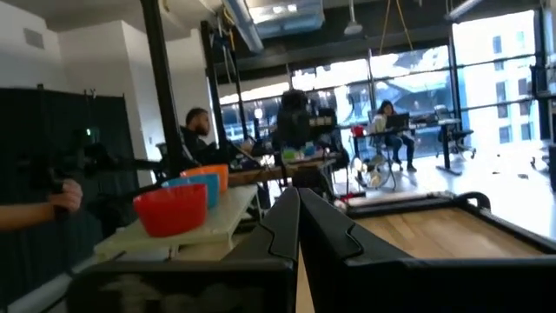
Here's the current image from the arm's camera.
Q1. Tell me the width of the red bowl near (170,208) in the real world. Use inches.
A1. around 4.0 in

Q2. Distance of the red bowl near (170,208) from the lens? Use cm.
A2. around 42.2 cm

